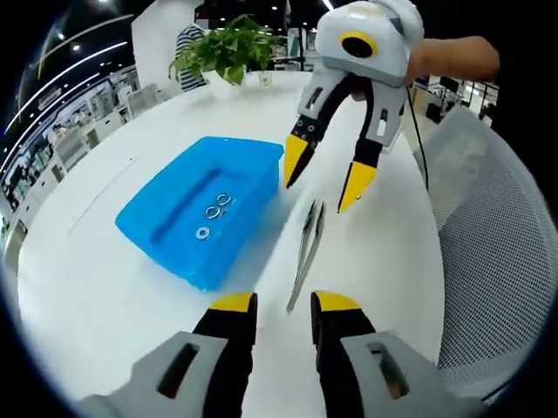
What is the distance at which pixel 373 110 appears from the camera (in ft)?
0.416

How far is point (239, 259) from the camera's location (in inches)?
6.42

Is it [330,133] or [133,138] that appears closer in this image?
[330,133]

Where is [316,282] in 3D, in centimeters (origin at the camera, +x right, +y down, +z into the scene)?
(2.9, 6.2, 14.8)

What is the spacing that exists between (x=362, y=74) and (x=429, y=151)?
0.947ft

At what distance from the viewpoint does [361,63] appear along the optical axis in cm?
10.0

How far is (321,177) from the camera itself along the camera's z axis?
245 mm

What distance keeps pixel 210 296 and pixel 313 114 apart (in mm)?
184

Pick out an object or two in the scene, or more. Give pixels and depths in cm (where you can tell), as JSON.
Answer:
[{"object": "bench", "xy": [97, 297]}, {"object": "container", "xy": [170, 251], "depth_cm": 16.2}]

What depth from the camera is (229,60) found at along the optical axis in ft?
1.455

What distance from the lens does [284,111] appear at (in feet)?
1.440

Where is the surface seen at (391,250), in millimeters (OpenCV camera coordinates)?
(112, 42, 165)

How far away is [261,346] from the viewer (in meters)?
0.111

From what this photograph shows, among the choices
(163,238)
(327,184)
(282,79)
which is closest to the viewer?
(163,238)

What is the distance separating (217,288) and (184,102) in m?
0.869

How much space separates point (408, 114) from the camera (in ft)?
10.457

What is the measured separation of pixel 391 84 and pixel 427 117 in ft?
17.631

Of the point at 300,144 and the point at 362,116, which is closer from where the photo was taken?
the point at 300,144
